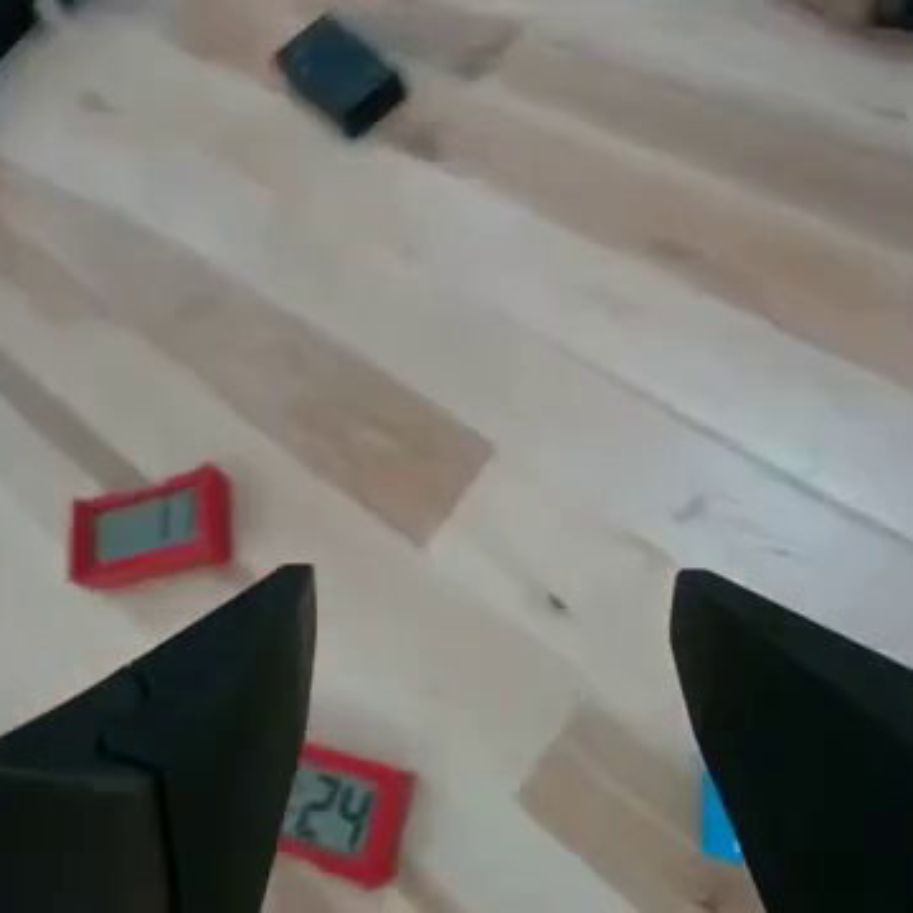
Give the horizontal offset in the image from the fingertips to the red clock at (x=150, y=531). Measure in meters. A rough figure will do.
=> I'd say 0.11 meters left.
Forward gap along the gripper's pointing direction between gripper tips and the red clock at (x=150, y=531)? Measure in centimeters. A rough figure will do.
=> It's 19 centimeters.
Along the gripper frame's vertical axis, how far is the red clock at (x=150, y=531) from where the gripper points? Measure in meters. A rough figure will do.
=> Shift 0.08 meters down.
